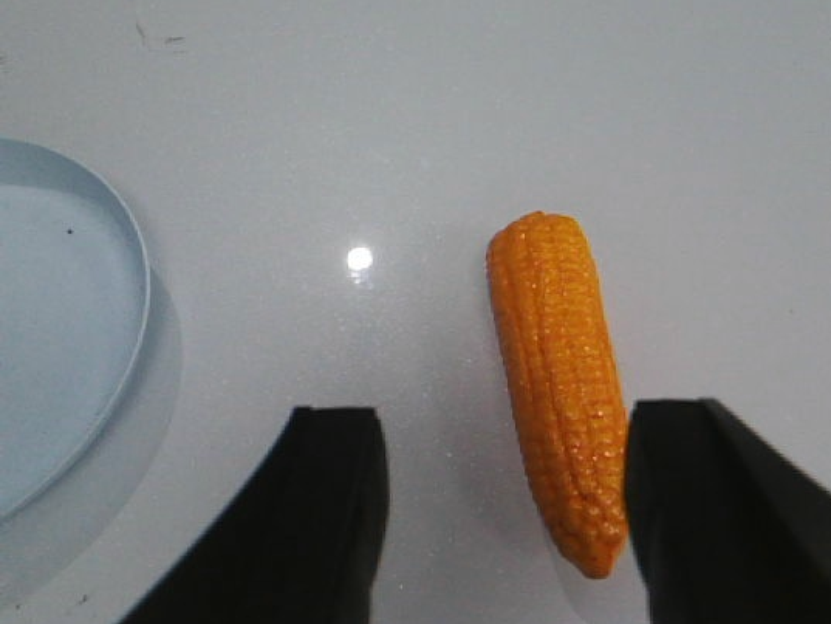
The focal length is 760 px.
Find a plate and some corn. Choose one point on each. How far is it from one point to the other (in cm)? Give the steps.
Plate: pixel (73, 256), depth ~ 35.1 cm
Corn: pixel (568, 414), depth ~ 26.5 cm
Gap across the image ~ 22.4 cm
Depth gap = 35.1 - 26.5 = 8.6 cm
Straight-line distance = sqrt(gap across the image**2 + depth gap**2) = sqrt(22.4**2 + 8.6**2) = 24.0 cm
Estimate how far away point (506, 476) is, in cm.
29.6
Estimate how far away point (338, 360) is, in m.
0.322
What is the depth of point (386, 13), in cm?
43.1
